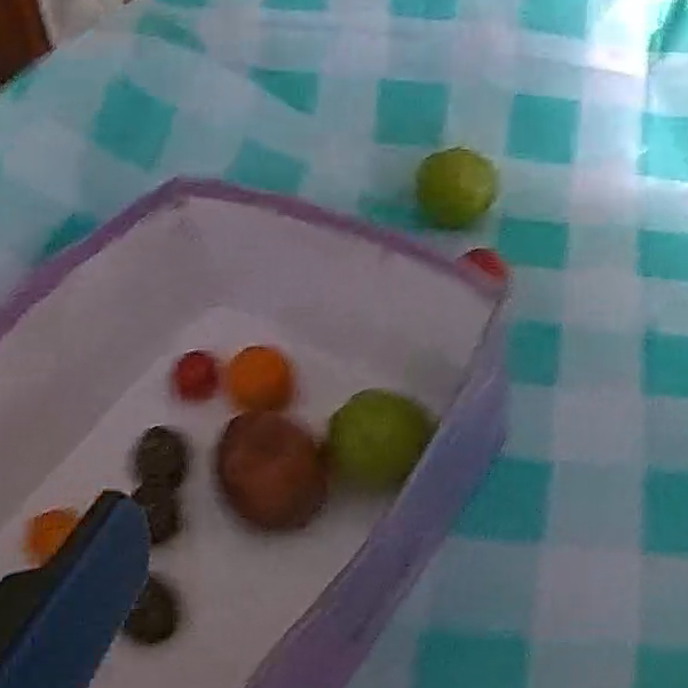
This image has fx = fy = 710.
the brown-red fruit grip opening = 6.3 centimetres
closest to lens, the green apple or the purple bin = the purple bin
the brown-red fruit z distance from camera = 35.5 centimetres
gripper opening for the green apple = 6.5 centimetres
